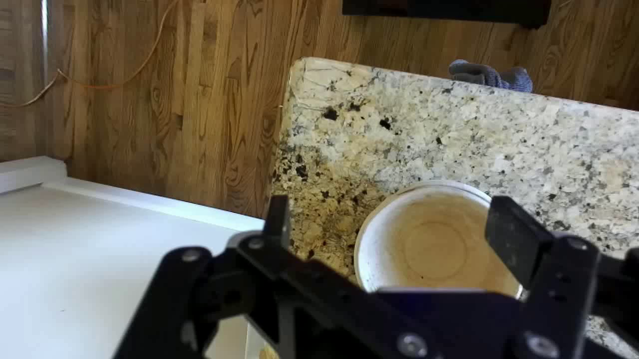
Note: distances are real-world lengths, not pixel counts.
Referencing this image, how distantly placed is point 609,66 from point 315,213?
4.389 feet

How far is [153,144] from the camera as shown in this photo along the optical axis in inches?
66.64

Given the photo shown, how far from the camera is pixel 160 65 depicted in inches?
63.03

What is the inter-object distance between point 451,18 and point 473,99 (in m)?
0.992

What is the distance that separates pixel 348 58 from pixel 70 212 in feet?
4.093

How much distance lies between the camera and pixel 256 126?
1580mm

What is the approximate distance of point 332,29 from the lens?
1.438m

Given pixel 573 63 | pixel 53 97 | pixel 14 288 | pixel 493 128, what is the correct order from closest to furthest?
1. pixel 493 128
2. pixel 14 288
3. pixel 573 63
4. pixel 53 97

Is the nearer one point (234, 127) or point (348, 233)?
point (348, 233)

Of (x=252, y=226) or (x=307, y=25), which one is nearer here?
(x=307, y=25)

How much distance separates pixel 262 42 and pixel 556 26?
3.577 ft

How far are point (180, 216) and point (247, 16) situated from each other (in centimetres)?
87.0

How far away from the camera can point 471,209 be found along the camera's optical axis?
0.467 meters

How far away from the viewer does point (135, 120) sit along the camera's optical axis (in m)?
1.684

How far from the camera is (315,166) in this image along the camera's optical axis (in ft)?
1.820

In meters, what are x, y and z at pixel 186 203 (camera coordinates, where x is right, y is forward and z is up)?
(-0.612, 1.661, -0.105)

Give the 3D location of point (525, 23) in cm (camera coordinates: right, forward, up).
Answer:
(71.3, 128.1, 54.8)

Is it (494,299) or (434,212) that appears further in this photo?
(434,212)

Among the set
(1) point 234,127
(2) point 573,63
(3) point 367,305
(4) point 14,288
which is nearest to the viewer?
(3) point 367,305

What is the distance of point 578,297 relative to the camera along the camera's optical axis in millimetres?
86

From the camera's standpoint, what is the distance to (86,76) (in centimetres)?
167.9

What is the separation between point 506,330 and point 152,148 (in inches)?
71.79

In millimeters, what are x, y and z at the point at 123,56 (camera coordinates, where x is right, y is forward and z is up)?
(-879, 1623, 550)
